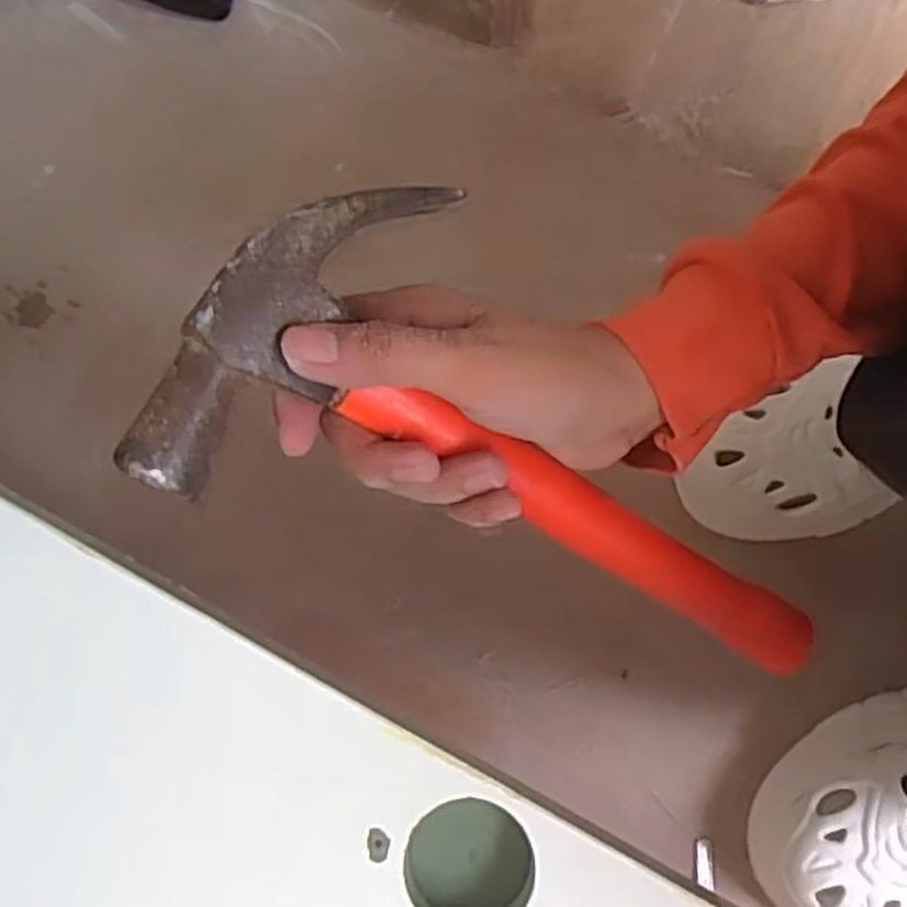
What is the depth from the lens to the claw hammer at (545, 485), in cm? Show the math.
Opposite edges: (117, 445), (811, 648)
True size across the view ≈ 25.8 cm
Size in the image = √((811 - 117)² + (648 - 445)²) = 723 px
Focal length ≈ 830 px
Distance = focal length × true size / size in the image = 830 × 25.8 / 723 = 29.6 cm
